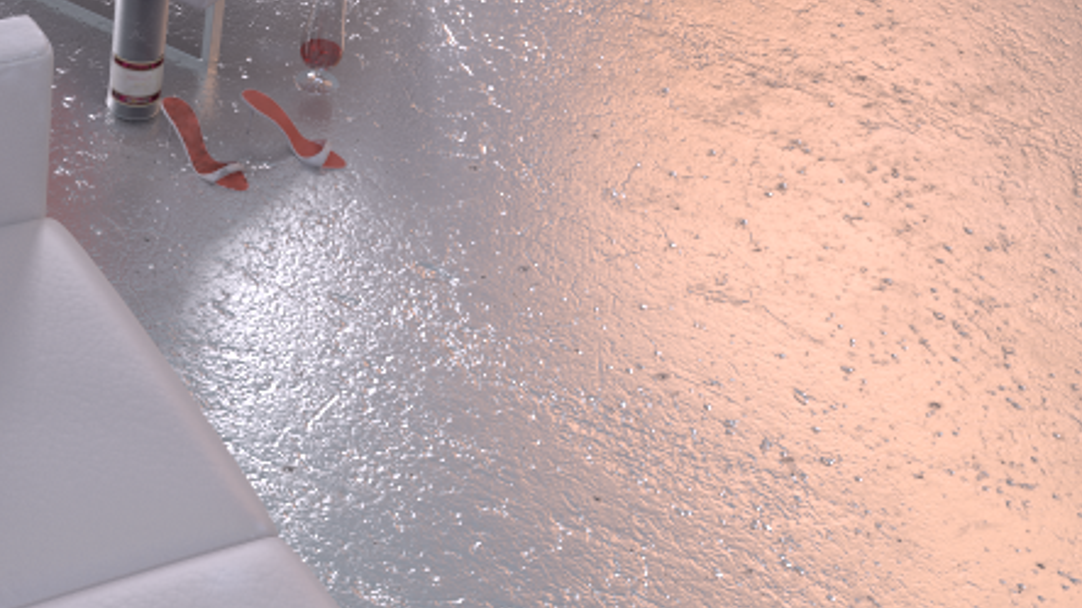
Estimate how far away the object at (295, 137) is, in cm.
420.9
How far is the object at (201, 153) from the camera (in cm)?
412.8
